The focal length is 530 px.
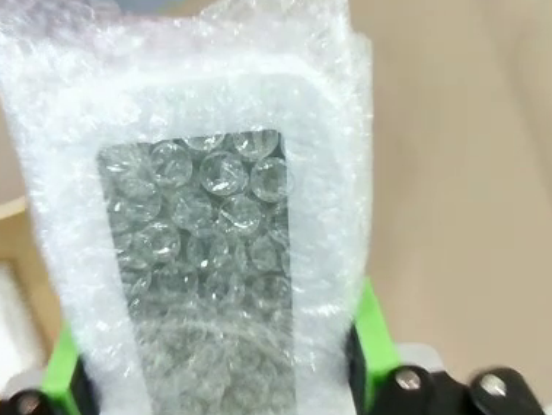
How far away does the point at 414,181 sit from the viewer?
1.772 ft

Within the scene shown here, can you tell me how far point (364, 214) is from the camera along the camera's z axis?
117 millimetres

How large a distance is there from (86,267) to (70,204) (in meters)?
0.015

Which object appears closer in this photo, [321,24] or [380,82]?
[321,24]

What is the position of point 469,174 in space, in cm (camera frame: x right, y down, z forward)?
(20.6, -3.2, 53.6)

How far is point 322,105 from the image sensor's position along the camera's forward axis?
0.101 meters

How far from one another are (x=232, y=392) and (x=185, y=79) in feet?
0.255

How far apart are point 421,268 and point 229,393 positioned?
17.68 inches

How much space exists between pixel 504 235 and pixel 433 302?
0.105m

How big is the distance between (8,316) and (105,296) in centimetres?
48.8

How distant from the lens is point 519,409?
0.304 ft

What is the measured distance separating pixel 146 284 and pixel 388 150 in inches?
18.05

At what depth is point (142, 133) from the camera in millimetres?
98

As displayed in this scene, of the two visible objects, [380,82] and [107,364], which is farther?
[380,82]

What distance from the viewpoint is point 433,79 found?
0.533 meters

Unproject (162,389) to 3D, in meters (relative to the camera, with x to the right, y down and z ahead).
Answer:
(-0.027, 0.046, 0.125)

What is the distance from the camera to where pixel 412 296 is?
0.547 meters

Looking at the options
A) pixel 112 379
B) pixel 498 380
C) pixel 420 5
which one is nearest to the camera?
pixel 498 380

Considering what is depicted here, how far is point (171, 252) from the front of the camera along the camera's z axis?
109 millimetres

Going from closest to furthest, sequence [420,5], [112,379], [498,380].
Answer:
[498,380] → [112,379] → [420,5]

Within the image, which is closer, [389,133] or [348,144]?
[348,144]

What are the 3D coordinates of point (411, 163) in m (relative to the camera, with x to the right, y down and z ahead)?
(0.142, -0.044, 0.539)

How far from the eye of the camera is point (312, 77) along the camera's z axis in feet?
0.326
